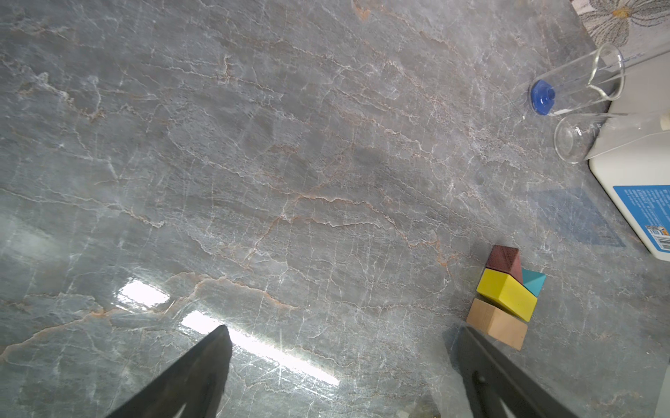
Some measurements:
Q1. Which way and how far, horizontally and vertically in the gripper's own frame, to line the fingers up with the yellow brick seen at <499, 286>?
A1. 6.9 inches to the right, then 4.1 inches down

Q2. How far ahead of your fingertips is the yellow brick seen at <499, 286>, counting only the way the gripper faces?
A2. roughly 5.2 inches

